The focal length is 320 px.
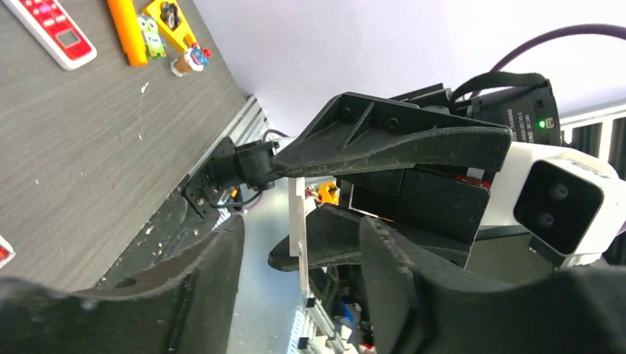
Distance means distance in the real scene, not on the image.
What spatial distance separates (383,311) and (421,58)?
75.0 centimetres

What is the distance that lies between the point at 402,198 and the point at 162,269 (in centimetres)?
16.2

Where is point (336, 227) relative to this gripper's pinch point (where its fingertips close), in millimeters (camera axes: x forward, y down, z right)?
(49, 13, 18)

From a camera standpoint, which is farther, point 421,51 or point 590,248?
point 421,51

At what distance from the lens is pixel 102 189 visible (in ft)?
1.345

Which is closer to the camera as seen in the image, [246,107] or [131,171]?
[131,171]

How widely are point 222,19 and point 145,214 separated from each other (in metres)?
0.517

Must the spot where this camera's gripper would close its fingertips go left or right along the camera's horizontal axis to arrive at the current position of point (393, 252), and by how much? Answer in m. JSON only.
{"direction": "right", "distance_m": 0.026}

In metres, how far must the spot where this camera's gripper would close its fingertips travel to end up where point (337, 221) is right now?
0.059

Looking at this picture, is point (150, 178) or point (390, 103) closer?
point (390, 103)

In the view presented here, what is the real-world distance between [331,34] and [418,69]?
0.726 ft

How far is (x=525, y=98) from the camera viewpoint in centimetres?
22.6

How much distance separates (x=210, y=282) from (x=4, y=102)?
0.401 m

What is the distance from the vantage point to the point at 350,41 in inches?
29.00

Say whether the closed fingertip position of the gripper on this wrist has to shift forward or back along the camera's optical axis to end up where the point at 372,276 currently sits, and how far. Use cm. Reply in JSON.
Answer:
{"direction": "back", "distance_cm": 3.9}

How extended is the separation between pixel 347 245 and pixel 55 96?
1.341 feet

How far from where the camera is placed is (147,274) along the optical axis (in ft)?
0.248

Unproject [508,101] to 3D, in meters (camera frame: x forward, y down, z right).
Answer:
(0.231, -0.056, 0.143)

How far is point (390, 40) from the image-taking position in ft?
2.370

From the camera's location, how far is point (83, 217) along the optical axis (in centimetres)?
37.9

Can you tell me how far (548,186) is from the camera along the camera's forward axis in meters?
0.174

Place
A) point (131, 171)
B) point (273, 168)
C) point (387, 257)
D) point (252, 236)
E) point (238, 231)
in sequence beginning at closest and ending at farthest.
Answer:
point (387, 257) → point (238, 231) → point (273, 168) → point (131, 171) → point (252, 236)

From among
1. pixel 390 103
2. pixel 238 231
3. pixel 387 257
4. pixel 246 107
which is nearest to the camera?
pixel 387 257

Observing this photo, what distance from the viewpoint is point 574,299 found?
33 millimetres

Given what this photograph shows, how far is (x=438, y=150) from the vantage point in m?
0.164

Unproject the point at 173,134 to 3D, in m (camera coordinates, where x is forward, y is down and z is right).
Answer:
(0.550, -0.075, -0.242)

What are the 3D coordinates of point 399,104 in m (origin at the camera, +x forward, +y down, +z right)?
(0.185, -0.043, 0.050)
